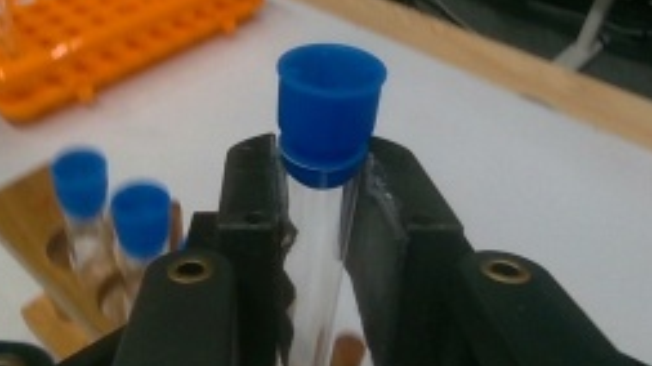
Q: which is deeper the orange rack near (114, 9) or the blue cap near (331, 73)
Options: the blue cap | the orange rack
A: the orange rack
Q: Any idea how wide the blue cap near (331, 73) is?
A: 1.2 cm.
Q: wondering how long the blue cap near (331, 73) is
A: 1.9 cm.
